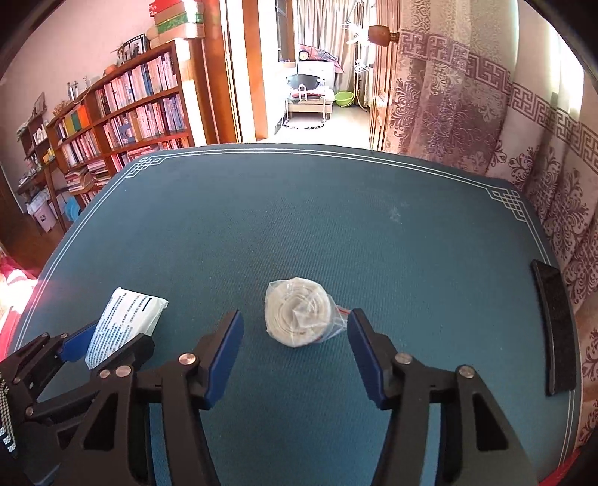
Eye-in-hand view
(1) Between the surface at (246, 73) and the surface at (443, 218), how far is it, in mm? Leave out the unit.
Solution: 1403
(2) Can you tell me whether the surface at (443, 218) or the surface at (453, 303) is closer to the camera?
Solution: surface at (453, 303)
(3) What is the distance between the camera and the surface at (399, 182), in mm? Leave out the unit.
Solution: 261
